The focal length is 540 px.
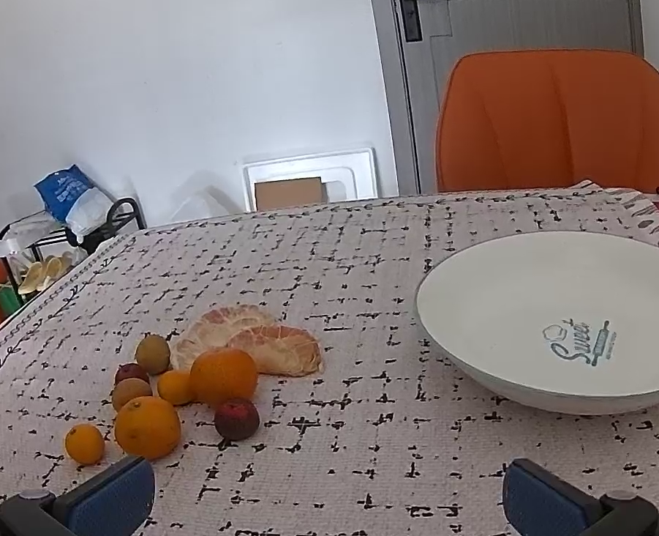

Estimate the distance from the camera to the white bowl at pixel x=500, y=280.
Approximately 0.386 m.
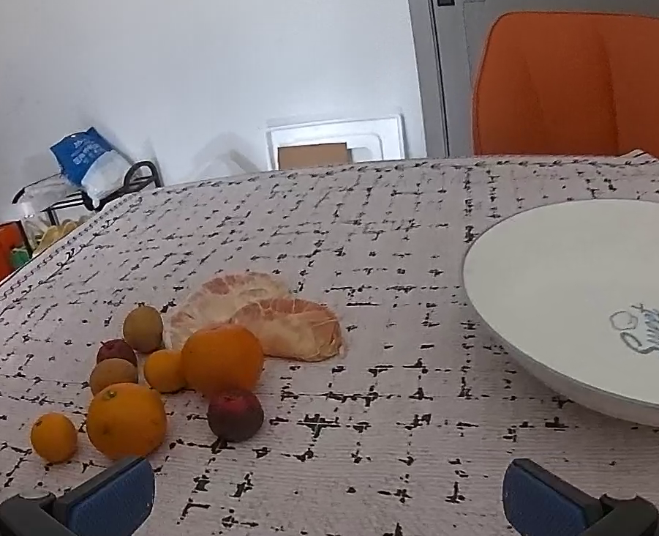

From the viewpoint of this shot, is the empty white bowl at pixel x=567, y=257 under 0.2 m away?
No.
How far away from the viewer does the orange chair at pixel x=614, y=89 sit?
Approximately 0.742 m.
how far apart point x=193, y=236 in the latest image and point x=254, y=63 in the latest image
Approximately 1.480 m.
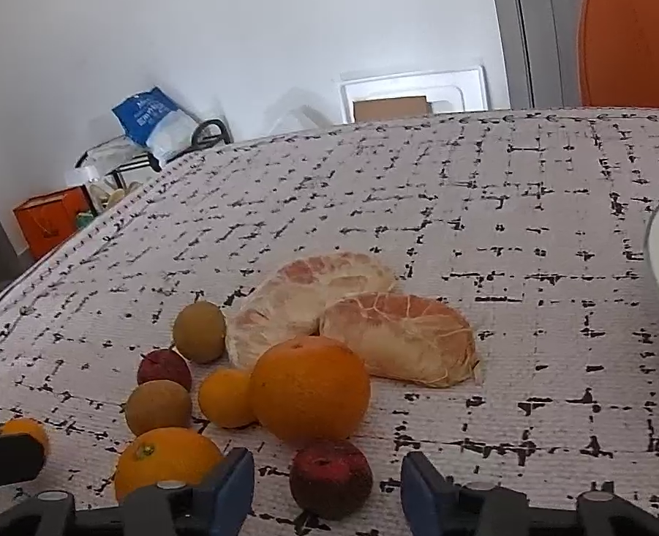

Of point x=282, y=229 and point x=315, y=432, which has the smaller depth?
Point x=315, y=432.
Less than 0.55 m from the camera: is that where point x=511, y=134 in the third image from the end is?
No.
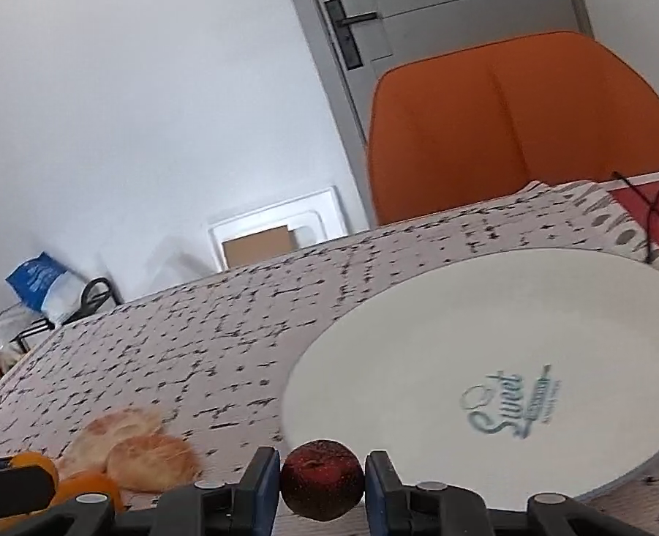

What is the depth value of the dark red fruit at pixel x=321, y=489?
Approximately 0.121 m.
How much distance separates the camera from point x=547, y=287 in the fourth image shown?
Approximately 0.301 m.
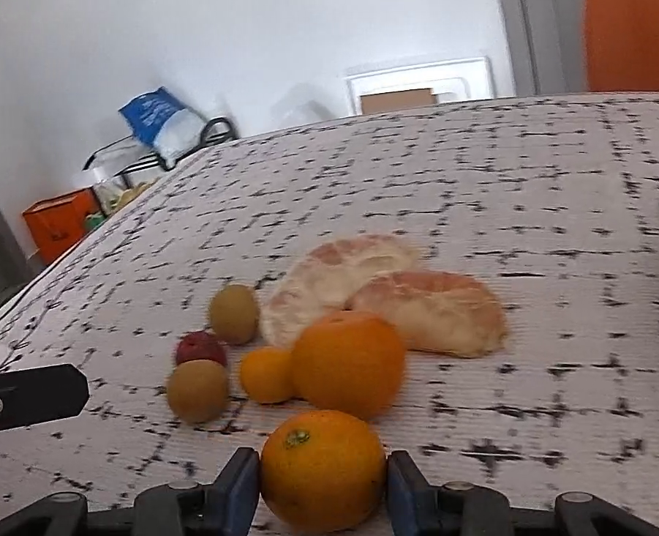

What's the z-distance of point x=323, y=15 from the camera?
Approximately 1.673 m.
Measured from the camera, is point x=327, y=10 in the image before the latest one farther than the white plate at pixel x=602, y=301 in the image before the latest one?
Yes.
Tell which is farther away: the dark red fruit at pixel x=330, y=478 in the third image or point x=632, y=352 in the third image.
Point x=632, y=352 in the third image.
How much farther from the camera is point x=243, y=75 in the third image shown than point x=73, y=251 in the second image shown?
1.338 m.
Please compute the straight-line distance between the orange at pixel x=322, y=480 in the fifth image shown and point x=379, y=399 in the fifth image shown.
Approximately 0.065 m.
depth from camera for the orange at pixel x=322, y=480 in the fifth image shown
Approximately 0.122 m.
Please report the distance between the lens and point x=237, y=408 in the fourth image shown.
Approximately 0.335 m.
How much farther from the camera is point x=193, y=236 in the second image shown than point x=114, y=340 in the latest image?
0.190 m.
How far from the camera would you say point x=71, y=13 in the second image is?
Approximately 1.807 m.
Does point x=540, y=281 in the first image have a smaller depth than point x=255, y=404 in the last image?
No.
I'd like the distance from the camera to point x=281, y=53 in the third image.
Approximately 1.774 m.
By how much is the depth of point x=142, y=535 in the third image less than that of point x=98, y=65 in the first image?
1.816 m.
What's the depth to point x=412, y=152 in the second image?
Approximately 1.804 m.
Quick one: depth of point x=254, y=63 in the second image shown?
Approximately 1.792 m.
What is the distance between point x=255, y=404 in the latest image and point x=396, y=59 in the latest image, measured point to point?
Approximately 1.654 m.
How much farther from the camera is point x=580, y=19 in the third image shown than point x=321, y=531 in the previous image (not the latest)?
0.355 m.
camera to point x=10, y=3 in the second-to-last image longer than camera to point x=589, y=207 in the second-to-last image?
Yes.
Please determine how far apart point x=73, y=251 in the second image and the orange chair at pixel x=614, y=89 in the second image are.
Approximately 0.786 m.
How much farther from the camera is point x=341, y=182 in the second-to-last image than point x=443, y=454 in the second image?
1.596 m.
